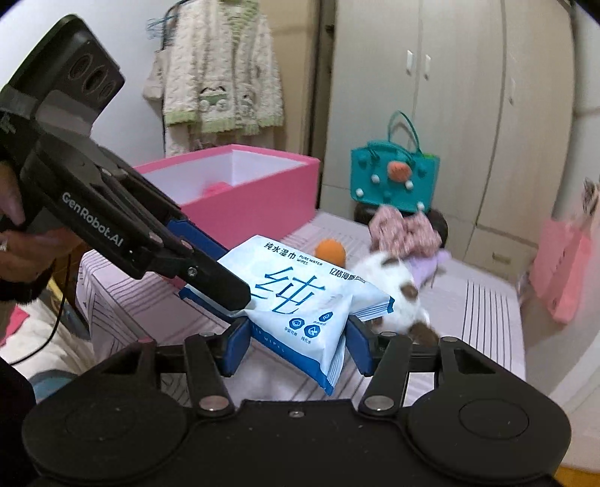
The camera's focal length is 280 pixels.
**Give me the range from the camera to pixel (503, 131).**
30.0 inches

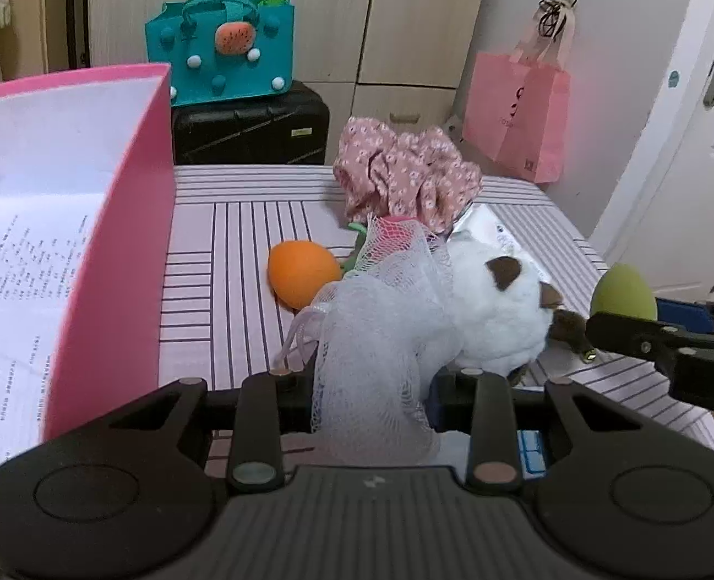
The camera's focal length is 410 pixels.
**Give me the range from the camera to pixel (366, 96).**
42.0 inches

